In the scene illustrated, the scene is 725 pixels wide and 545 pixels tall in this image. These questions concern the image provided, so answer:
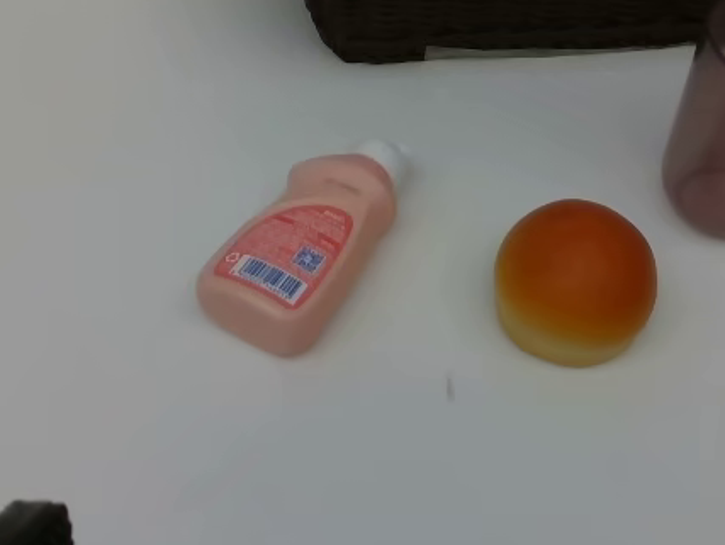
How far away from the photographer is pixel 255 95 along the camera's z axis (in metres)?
0.545

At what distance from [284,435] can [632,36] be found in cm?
30.2

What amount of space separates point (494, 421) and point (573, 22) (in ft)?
0.784

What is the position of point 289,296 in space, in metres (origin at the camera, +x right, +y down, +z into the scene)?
(-0.030, 0.010, 0.423)

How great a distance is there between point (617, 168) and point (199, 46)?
0.235 meters

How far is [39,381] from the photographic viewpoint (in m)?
0.430

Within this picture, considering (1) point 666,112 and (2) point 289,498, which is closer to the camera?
(2) point 289,498

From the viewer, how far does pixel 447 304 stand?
0.458 m

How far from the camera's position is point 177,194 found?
499mm

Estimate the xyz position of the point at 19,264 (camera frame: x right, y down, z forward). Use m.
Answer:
(-0.155, -0.004, 0.470)

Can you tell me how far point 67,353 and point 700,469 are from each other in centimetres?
26.2

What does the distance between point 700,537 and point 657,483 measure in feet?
0.082

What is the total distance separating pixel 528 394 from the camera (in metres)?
0.429

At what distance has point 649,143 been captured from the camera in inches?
20.73

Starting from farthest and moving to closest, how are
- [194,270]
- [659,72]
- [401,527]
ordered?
[659,72] > [194,270] > [401,527]

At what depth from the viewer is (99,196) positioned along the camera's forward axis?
0.497 metres

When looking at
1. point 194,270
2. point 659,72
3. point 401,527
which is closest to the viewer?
point 401,527

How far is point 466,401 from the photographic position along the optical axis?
42.6 cm

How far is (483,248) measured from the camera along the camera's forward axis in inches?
18.89

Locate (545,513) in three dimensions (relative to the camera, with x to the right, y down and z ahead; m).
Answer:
(0.070, 0.092, 0.394)

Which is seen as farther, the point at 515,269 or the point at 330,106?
the point at 330,106

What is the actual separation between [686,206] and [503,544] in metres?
0.189
